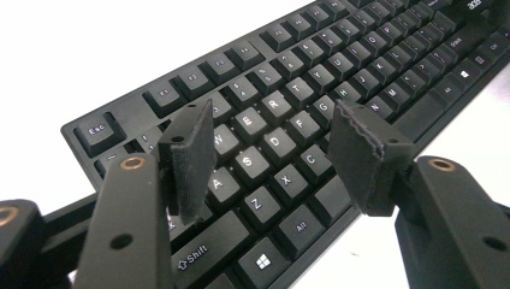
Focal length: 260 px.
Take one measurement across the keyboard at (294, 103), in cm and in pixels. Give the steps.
Actual size ≈ 13.2 cm
Edge pixels: (258, 29), (353, 220)
Apparent size = sqrt((353 - 258)^2 + (220 - 29)^2) = 213 px
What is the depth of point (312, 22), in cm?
18.3
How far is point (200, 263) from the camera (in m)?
0.11
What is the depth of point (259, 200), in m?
0.12
